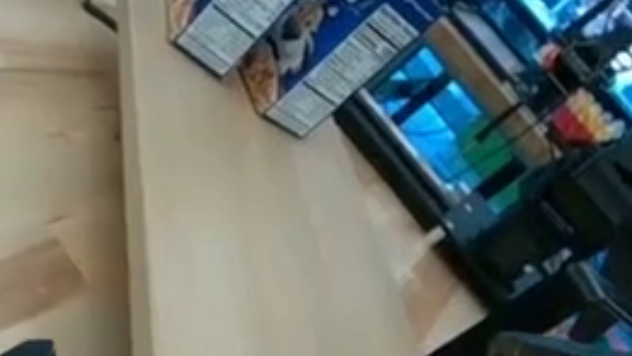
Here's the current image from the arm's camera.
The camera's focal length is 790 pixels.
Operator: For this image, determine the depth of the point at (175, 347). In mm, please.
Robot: 282mm
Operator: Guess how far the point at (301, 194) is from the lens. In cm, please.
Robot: 47.0cm
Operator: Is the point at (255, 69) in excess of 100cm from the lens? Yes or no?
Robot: no
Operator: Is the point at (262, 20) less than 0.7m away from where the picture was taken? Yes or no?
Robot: yes
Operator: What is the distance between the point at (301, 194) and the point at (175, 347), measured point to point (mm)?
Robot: 200mm
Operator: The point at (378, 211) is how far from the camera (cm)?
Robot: 72.9cm
